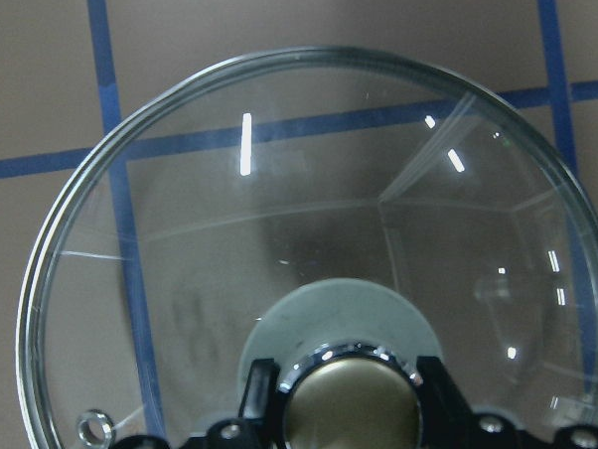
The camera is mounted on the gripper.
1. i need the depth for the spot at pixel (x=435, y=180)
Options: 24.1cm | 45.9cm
24.1cm
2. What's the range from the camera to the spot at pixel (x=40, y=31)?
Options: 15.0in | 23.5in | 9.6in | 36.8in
9.6in
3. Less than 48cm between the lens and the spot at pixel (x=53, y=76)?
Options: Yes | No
Yes
